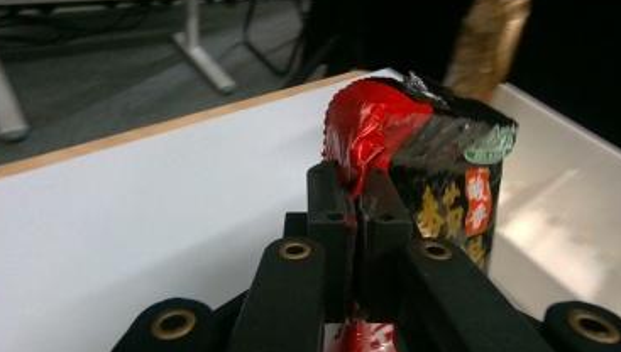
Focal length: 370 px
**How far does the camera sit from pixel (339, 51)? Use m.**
1.423 m

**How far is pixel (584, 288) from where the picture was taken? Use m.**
0.315 m

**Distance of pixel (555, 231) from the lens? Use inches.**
14.1 in

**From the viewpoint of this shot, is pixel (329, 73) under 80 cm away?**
no

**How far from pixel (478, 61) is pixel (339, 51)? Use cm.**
119.6 cm

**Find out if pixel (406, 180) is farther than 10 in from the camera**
no

